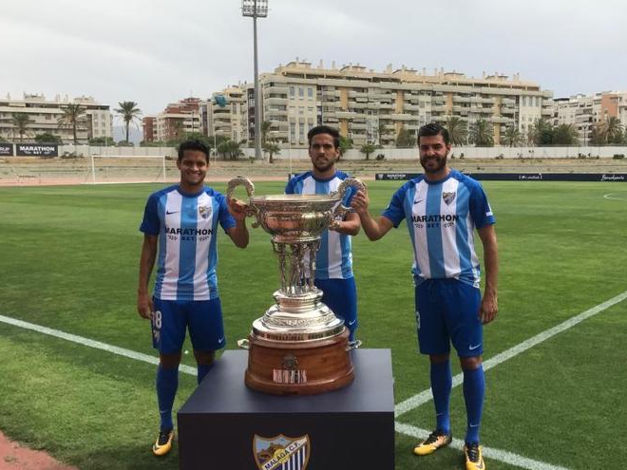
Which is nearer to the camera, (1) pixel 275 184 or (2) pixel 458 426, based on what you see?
(2) pixel 458 426

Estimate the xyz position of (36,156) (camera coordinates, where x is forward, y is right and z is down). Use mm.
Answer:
(61145, -26181, -7477)

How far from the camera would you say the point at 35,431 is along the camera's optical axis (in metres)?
4.11

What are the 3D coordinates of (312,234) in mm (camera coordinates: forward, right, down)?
(2666, -5, -4)

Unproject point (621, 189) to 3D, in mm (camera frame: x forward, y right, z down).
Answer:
(31966, 16203, -2400)

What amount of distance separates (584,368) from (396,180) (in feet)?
151

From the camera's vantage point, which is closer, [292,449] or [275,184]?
[292,449]

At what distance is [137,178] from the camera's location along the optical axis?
54.9 m

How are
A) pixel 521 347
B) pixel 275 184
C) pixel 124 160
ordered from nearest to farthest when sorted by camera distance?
pixel 521 347
pixel 275 184
pixel 124 160

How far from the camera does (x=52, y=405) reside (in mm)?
4549

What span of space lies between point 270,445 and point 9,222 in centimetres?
1713

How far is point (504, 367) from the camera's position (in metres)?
5.14

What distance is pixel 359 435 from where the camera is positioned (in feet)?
7.82

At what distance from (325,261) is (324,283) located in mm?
150

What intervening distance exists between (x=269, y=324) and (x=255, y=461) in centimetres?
55

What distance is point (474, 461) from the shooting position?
3446mm

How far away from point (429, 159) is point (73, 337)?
171 inches

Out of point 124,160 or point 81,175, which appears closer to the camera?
point 81,175

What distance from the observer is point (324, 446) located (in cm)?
240

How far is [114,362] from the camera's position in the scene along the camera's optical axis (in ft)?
18.0

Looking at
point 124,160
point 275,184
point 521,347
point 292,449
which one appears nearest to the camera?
point 292,449

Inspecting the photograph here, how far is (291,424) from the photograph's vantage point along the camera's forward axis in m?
2.38

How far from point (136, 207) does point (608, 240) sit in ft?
51.3
